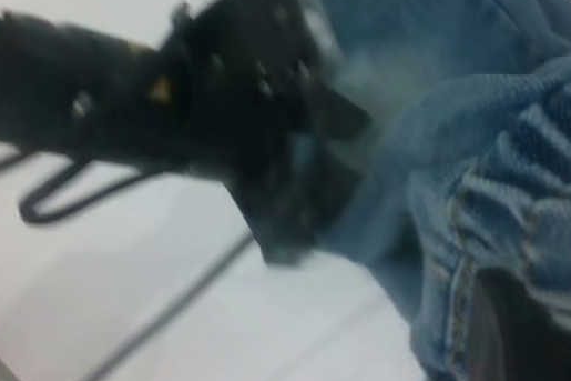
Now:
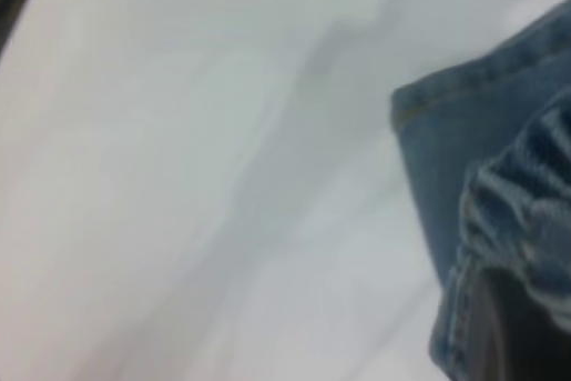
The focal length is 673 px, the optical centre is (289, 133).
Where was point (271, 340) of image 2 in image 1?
[133, 205]
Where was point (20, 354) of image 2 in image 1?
out of view
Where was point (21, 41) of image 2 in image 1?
out of view
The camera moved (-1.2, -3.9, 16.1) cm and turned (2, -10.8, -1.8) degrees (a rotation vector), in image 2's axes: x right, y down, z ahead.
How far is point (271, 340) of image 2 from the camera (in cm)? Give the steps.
Match in image 1: (133, 205)
Lens distortion: small
Without the rotation = (133, 205) rotated by (-2, 10.8, 1.8) degrees = (260, 224)
Shift in y = 224 - 340 = -116 px
Pixels from centre = 224 - 133 = 91 px
Depth = (focal length * move down - pixels from centre * move ahead) / shift = (673 * (-3.9) - 91 * 16.1) / (-116) = (-2624.7 - 1465.1) / (-116) = -4089.8 / (-116) = 35.3 cm
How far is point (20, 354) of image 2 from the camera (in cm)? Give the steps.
Match in image 1: out of view, so can't triangulate
Depth by eye ~ 52.2 cm
